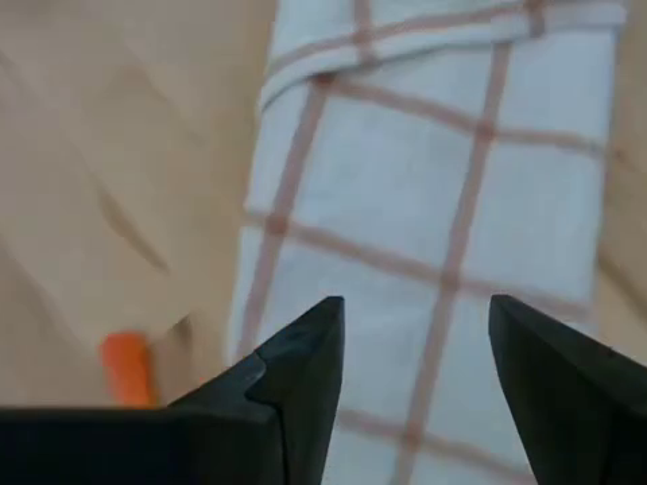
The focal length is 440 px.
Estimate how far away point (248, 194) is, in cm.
17.2
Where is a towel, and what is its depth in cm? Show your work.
Pixel: (423, 202)
Opposite edges: (246, 215), (593, 255)
Span in pixels = sqrt((593 - 246)**2 + (255 - 215)**2) = 349 px
Physical span ~ 13.4 cm
Depth = focal length * physical span / span in pixels = 440 * 13.4 / 349 = 16.9 cm
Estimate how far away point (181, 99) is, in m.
0.196
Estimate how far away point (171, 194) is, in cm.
18.9
